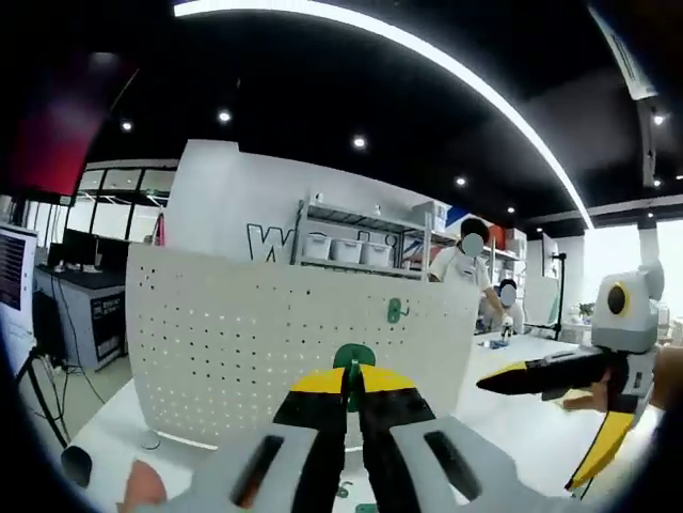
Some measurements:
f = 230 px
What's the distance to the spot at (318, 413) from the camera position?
Approximately 7 centimetres.

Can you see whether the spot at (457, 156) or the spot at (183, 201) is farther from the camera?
Farther: the spot at (457, 156)

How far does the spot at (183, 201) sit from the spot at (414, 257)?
They're about 302 centimetres apart.

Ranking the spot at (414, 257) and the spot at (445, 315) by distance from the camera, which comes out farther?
I'd go with the spot at (414, 257).

